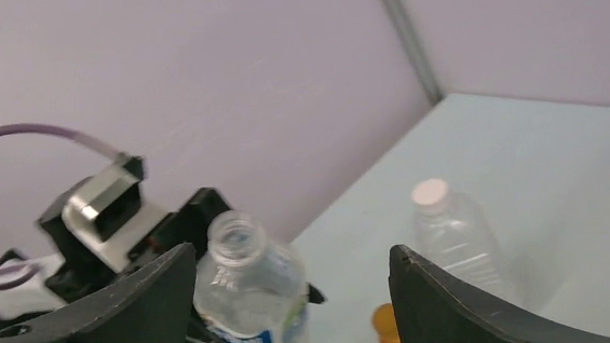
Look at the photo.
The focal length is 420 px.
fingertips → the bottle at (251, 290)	3.9 inches
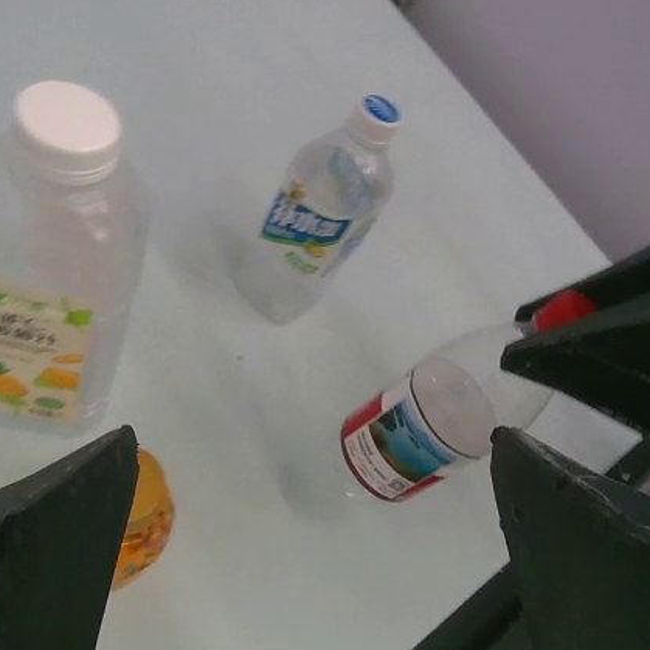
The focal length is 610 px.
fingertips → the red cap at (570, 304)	7.4 inches
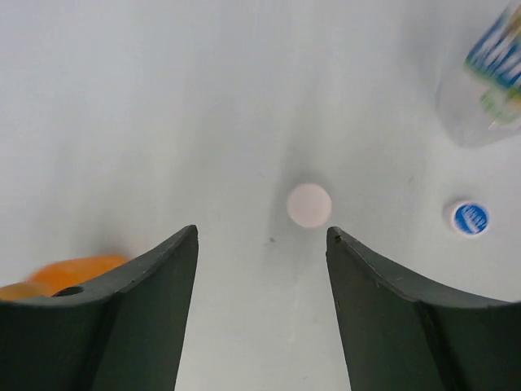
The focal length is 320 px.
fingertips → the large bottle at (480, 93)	6.8 inches
